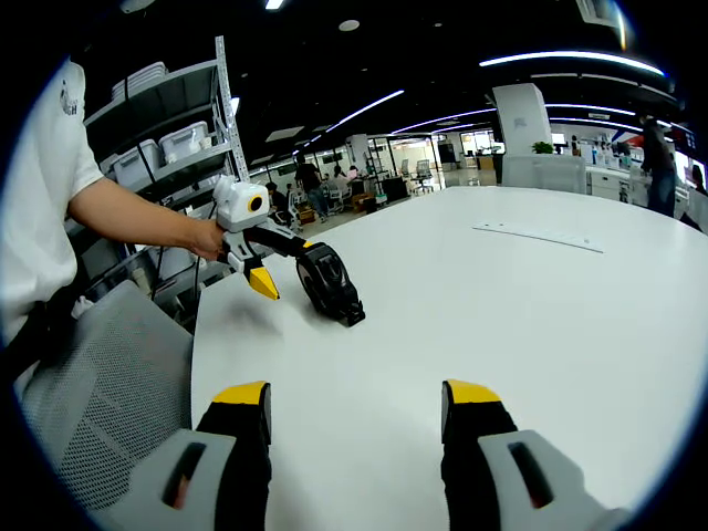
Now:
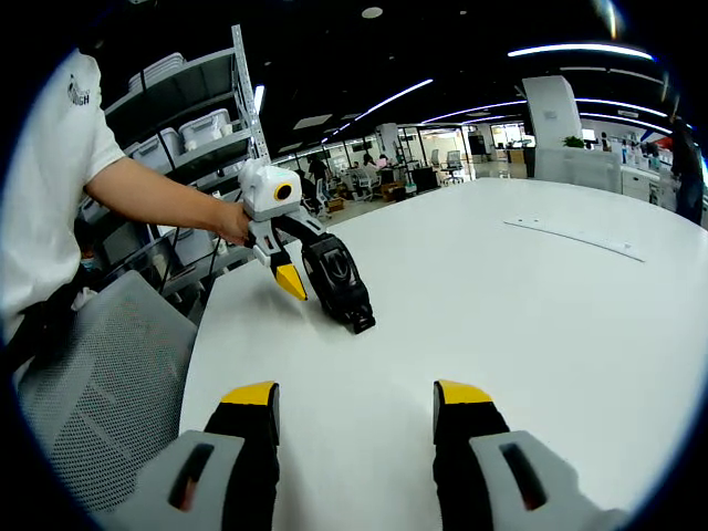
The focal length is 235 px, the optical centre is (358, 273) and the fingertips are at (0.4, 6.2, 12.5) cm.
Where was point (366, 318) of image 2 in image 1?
[357, 312]
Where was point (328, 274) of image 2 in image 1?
[323, 277]
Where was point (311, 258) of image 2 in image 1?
[306, 263]
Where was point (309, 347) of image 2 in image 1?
[304, 346]
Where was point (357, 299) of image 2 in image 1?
[348, 297]
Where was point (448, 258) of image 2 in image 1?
[425, 261]
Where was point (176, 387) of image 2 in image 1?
[178, 395]
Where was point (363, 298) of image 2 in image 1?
[353, 296]
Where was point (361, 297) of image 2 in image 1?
[351, 295]
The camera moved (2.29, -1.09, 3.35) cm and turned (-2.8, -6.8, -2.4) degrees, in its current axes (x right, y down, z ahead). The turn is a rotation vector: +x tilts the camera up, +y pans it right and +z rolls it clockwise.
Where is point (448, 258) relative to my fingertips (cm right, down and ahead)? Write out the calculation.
Match in image 1: (425, 261)
Lens distortion: small
Corrected for the turn = (425, 261) rotated by (2.8, 6.8, 2.4) degrees = (457, 252)
Disparity in x = 457 − 448 = 9 px, too small to triangulate
Depth by eye ≈ 31.6 cm
Right of the camera ≈ 12.9 cm
Down from the camera ≈ -2.2 cm
From the fingertips = (right, down, depth) − fingertips = (12.9, -2.2, 31.6) − (0.4, 6.2, 12.5) = (12.5, -8.4, 19.1) cm
Would closing now pinch that exact spot? no
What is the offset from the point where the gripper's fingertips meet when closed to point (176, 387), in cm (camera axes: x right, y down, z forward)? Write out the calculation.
Match in image 1: (178, 395)
Lens distortion: too large to triangulate
Depth by eye ≈ 20.9 cm
Right of the camera ≈ -23.6 cm
Down from the camera ≈ 14.8 cm
From the fingertips = (right, down, depth) − fingertips = (-23.6, 14.8, 20.9) − (0.4, 6.2, 12.5) = (-24.0, 8.6, 8.4) cm
Would closing now pinch that exact spot? no
